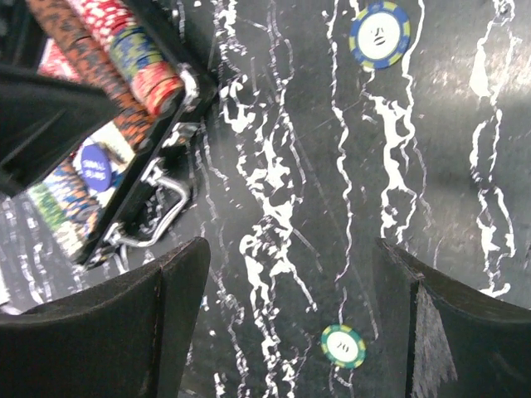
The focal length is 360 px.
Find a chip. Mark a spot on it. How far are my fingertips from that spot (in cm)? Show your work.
Where the fingertips would meet: at (287, 245), depth: about 14.9 cm
Chip: at (380, 32), depth: about 22.7 cm
Ahead = object depth - fingertip depth = 22.7 - 14.9 = 7.8 cm
Right of the fingertips: about 5.5 cm
Down from the fingertips: about -12.6 cm
Straight-line distance = sqrt(ahead^2 + right^2 + down^2) = sqrt(7.8^2 + 5.5^2 + (-12.6)^2) = 15.8 cm
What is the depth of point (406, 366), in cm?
9.7
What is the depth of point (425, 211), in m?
0.24
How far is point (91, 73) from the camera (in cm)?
30.7
